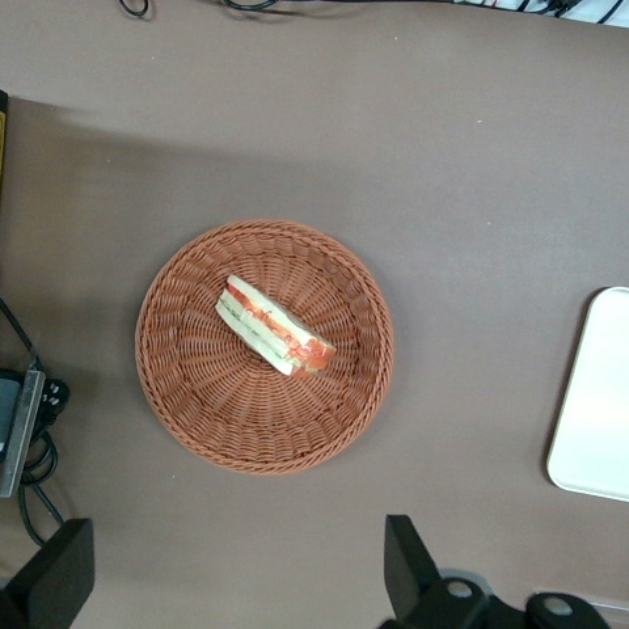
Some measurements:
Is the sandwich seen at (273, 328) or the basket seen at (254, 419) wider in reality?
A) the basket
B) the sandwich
A
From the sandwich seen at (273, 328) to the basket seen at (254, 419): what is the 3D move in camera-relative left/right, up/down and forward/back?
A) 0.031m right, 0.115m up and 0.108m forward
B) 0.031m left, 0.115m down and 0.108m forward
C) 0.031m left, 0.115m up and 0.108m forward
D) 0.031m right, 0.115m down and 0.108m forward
B
